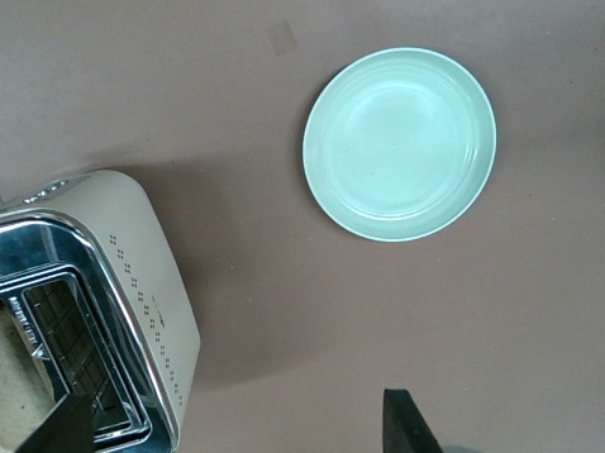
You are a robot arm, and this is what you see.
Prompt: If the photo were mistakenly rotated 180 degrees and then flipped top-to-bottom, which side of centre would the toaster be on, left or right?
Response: right

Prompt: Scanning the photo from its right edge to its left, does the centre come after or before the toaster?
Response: before

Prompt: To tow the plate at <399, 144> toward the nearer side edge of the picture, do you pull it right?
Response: yes

